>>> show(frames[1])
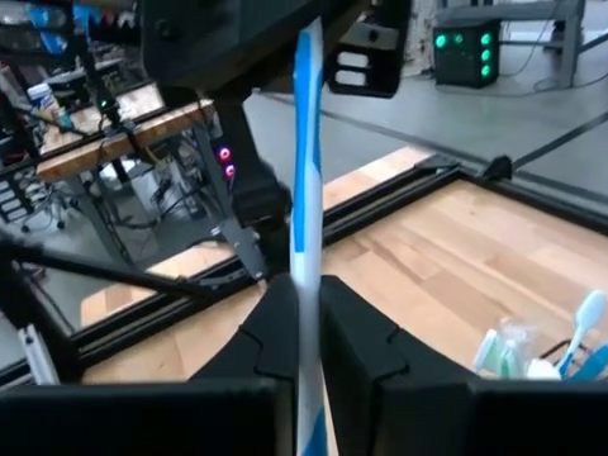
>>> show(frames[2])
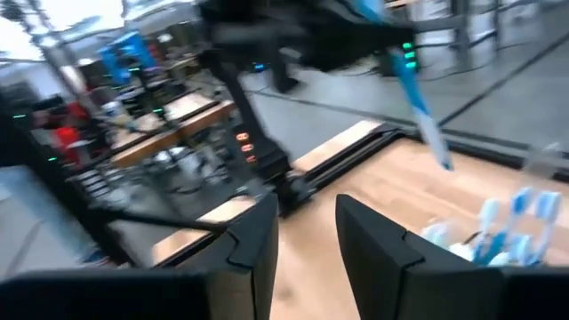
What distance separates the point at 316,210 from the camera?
0.66 meters
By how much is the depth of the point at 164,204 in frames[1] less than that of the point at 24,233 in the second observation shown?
0.72 meters
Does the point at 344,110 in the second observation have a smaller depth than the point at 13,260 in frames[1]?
nope
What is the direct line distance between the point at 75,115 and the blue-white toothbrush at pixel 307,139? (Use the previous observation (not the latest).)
2.40 meters
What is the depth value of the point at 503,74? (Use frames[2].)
2.74 meters
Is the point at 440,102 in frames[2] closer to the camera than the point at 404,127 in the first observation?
yep
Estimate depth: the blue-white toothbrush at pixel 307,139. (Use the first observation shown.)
0.11 meters
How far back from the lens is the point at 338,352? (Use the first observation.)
0.08 meters
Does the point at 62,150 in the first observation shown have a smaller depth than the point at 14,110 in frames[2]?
nope
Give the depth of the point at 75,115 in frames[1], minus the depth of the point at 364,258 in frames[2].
2.01 meters
